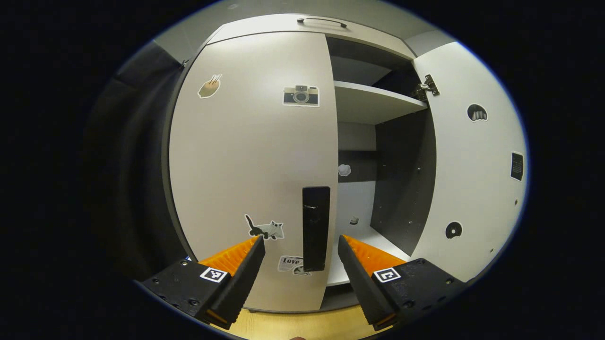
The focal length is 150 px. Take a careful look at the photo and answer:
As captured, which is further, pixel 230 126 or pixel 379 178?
pixel 379 178

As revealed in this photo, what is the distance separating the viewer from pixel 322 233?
15.6 centimetres

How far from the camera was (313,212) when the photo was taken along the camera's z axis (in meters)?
0.153

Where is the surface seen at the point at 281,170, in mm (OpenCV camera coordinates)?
(-26, -3, 182)

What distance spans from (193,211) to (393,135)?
0.516 metres

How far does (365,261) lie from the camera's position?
8.8cm

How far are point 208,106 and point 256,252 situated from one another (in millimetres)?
213

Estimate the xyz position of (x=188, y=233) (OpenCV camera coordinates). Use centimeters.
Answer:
(-18.7, 11.4, 17.5)

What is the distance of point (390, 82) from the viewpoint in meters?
0.332

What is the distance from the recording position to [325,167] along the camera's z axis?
0.188 meters

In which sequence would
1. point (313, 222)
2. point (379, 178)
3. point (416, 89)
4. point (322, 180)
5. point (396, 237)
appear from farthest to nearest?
point (379, 178)
point (396, 237)
point (416, 89)
point (322, 180)
point (313, 222)

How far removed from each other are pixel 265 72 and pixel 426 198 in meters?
0.417

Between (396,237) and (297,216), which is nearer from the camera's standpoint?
(297,216)

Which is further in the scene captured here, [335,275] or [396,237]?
[396,237]

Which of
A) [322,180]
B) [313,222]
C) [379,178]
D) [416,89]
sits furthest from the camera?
[379,178]

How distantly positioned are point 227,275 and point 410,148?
0.433 meters

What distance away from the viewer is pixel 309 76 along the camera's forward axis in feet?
0.571

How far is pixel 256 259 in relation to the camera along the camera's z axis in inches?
4.38

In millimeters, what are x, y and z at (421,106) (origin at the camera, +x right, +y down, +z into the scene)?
(266, -166, 229)

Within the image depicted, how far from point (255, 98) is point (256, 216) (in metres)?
0.175

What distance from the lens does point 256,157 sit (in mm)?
177

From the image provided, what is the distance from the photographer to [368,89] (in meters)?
0.219

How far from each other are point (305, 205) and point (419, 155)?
317mm
